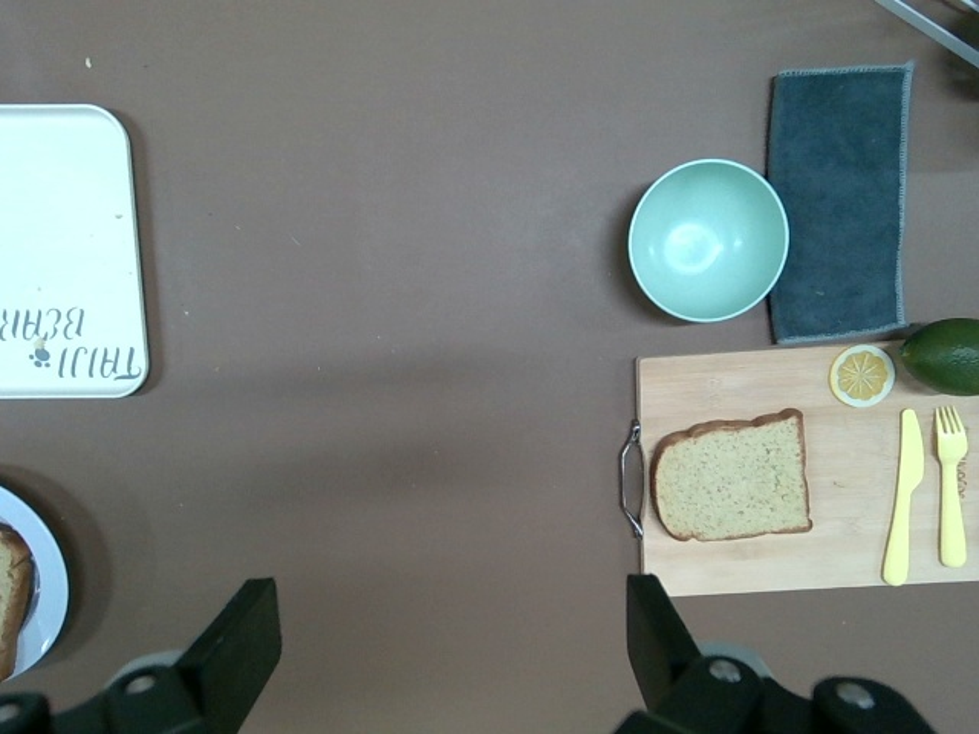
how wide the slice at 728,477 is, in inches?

5.5 inches.

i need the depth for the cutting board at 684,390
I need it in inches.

21.6 inches.

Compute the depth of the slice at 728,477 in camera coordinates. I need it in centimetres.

54.7 centimetres.

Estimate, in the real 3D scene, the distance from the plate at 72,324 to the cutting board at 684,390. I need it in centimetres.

58.0 centimetres.

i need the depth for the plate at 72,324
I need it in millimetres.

556 millimetres.

